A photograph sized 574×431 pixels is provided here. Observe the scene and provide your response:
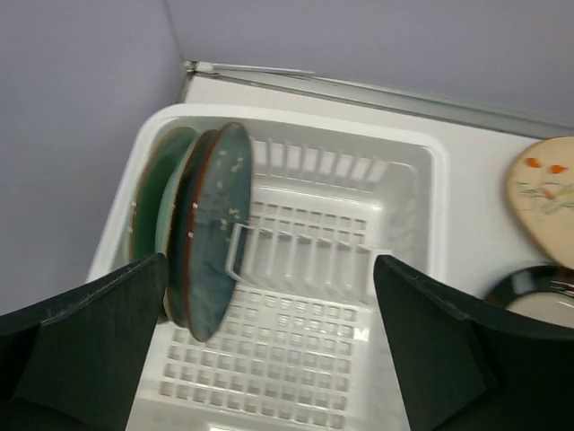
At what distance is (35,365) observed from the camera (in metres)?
0.07

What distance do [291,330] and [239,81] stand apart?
0.39 metres

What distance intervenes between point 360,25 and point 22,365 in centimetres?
50.0

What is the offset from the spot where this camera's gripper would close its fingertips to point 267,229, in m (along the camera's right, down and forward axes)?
(-0.015, -0.006, 0.319)

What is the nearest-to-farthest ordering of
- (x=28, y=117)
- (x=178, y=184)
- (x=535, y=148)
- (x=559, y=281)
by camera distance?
(x=178, y=184)
(x=28, y=117)
(x=559, y=281)
(x=535, y=148)

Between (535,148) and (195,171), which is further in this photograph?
(535,148)

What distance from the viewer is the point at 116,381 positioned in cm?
10.5

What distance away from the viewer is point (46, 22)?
309mm

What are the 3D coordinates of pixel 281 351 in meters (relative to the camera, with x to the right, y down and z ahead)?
(-0.003, 0.156, 0.418)

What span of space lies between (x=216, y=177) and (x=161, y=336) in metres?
0.23

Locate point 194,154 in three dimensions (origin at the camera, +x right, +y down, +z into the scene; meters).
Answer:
(-0.072, -0.054, 0.284)

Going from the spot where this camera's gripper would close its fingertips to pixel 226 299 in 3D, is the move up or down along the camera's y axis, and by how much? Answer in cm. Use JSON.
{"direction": "down", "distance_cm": 7.1}

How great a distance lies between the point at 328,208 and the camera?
0.48 meters

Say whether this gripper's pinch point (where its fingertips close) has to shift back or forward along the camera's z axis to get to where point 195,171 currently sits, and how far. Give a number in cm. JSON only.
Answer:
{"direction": "forward", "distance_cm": 12.8}

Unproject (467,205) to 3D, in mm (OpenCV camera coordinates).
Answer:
(263, -23, 497)

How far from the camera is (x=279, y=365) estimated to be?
413 millimetres

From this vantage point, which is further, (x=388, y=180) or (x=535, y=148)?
(x=535, y=148)

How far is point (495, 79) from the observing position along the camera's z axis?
0.49 metres

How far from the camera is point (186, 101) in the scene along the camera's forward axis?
54.1 cm

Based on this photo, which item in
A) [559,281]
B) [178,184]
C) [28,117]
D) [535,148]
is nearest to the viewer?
[178,184]

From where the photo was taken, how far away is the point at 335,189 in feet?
1.56

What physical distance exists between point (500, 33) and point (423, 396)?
0.48 m

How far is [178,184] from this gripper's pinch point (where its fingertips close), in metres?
0.15

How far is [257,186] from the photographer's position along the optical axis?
1.597 feet

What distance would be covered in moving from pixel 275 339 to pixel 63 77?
1.187 ft

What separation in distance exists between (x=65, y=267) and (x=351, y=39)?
1.526ft

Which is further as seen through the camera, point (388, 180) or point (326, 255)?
point (326, 255)
